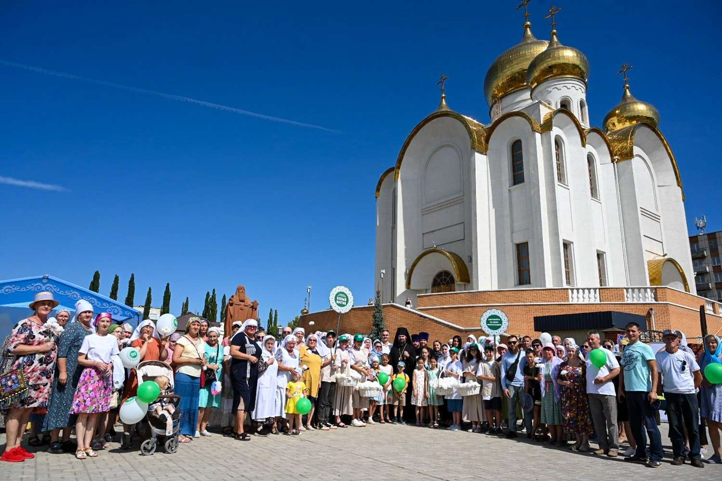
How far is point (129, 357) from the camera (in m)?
6.41
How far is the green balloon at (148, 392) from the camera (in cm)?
573.0
